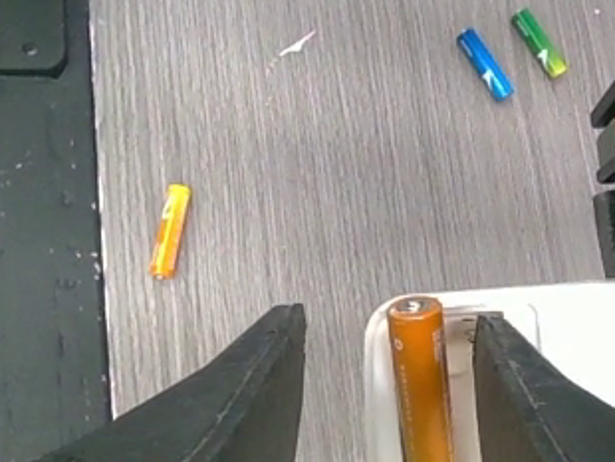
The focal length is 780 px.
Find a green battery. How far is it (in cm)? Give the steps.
Pixel: (550, 58)
Edge pixels: (518, 12), (561, 74)
Size in pixels = √((561 − 518)² + (74 − 12)²) = 75 px
True size ≈ 4.2 cm
Depth = focal length × true size ÷ size in pixels = 780 × 4.2 ÷ 75 = 43.7 cm
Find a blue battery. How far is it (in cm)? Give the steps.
Pixel: (489, 72)
Edge pixels: (463, 31), (507, 97)
Size in pixels = √((507 − 463)² + (97 − 31)²) = 79 px
True size ≈ 4.3 cm
Depth = focal length × true size ÷ size in pixels = 780 × 4.3 ÷ 79 = 42.5 cm
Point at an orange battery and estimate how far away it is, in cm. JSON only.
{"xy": [419, 351], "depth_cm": 14.3}
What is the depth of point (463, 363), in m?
0.152
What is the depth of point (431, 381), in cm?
14.6
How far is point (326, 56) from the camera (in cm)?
40.3
